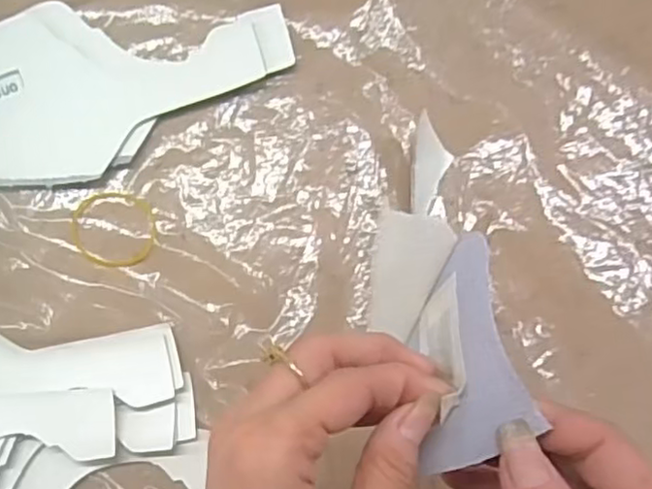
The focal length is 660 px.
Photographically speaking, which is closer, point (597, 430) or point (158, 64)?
point (597, 430)

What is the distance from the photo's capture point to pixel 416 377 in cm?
23.3

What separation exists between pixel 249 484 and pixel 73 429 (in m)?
0.16

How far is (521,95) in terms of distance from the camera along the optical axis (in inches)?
15.05

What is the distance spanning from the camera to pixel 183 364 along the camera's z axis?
0.33 metres

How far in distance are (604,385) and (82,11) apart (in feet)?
1.10

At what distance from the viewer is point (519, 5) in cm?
39.3

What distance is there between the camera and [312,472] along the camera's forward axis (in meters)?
0.20

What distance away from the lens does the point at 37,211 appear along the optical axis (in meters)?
0.34

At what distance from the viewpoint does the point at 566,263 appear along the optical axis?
1.198 feet

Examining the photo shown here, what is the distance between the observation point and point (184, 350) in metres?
0.34

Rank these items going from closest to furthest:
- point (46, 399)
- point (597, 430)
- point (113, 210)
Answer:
point (597, 430) → point (46, 399) → point (113, 210)

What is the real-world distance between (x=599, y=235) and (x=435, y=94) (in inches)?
4.28

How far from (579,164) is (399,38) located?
111 mm

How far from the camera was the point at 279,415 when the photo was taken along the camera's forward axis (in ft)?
0.67

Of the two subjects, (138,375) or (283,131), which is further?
(283,131)

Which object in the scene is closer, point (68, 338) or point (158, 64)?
point (68, 338)

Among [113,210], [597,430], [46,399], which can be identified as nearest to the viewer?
[597,430]

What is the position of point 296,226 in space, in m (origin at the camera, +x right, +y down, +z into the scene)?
(-0.018, -0.008, 0.357)

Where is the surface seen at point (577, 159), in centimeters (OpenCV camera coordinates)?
(12.1, -3.9, 37.8)

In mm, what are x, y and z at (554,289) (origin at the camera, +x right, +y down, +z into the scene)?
(110, 26, 364)

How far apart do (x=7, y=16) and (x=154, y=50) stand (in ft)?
0.28

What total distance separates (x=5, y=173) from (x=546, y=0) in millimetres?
297
